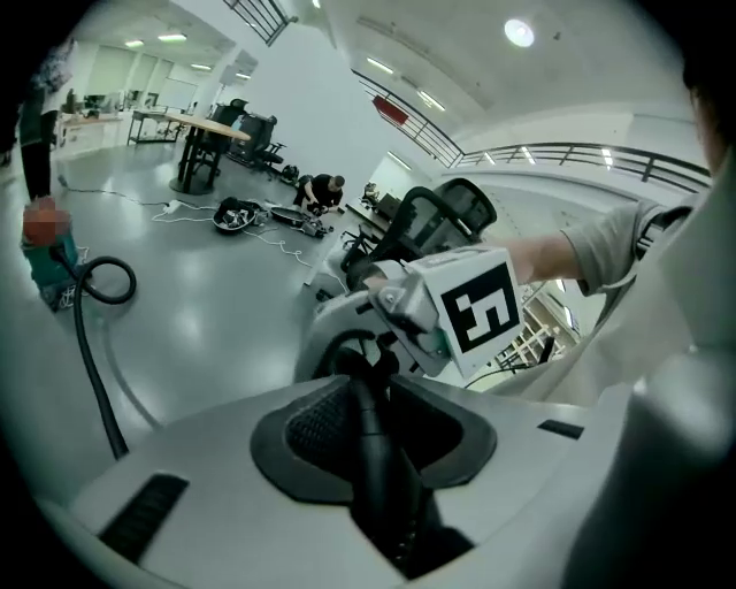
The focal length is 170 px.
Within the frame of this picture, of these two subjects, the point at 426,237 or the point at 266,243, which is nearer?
the point at 426,237

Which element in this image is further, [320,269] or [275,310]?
[320,269]

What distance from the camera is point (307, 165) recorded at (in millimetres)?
3379

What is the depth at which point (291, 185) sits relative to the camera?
3.436 meters

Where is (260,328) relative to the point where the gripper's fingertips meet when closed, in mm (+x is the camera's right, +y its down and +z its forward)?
(-668, 182, 847)

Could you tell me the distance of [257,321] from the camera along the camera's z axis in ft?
3.191

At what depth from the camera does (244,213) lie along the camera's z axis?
1412 mm

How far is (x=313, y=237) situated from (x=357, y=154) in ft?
9.087

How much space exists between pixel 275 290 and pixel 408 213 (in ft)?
3.551

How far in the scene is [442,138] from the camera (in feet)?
14.040

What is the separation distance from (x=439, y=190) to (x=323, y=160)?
12.921 ft

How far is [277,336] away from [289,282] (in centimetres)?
54.3

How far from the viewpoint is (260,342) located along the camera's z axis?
899 mm

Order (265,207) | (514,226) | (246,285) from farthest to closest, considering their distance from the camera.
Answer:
(514,226)
(265,207)
(246,285)

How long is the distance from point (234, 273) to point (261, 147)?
3.192m

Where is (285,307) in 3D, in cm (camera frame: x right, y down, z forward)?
(-59.7, 12.7, 119.1)

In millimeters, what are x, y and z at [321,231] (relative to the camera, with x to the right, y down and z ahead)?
(-631, -799, 2254)

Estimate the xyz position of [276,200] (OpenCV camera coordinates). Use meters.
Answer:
(-1.464, -1.441, 2.421)

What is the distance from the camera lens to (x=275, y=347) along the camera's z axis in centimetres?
93.3

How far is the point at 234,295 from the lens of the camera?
981 millimetres

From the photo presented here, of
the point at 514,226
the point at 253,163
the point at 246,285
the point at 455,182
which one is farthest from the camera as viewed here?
the point at 514,226

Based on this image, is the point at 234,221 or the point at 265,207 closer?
the point at 234,221

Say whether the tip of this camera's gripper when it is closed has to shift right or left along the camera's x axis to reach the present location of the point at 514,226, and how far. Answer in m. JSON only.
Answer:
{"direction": "right", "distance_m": 3.488}

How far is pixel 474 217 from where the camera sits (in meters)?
0.690

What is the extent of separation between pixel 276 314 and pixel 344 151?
4065 millimetres

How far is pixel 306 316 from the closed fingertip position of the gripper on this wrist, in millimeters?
1241

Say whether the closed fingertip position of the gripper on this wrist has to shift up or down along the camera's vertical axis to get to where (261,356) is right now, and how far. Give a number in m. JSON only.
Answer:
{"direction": "down", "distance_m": 0.314}
